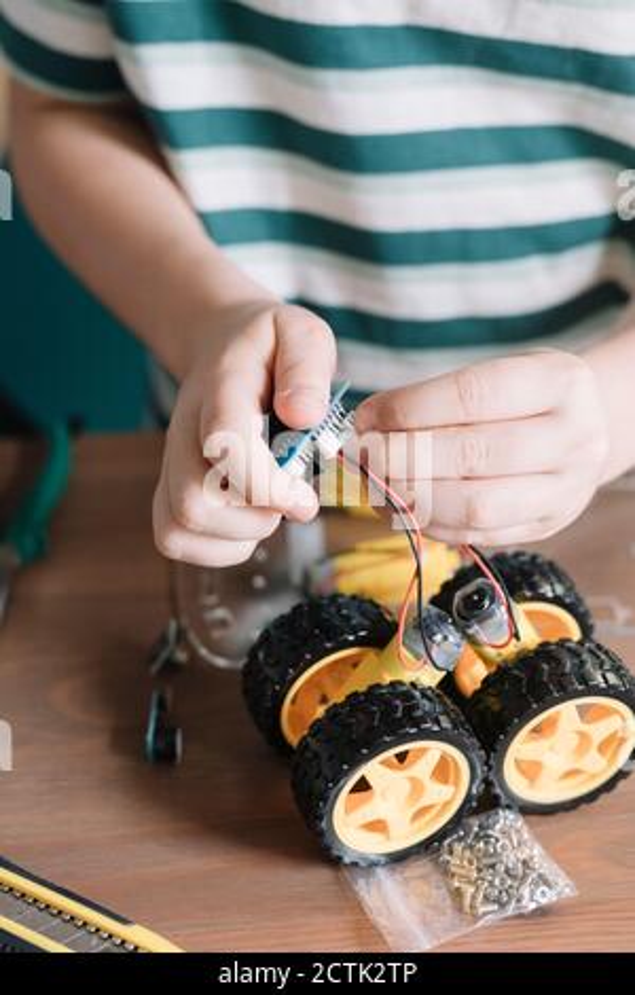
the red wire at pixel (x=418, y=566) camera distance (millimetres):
723
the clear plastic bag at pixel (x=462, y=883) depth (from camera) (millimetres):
707
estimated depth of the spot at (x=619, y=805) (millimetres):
742
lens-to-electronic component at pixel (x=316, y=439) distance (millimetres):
698
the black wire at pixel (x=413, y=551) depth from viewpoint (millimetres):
767
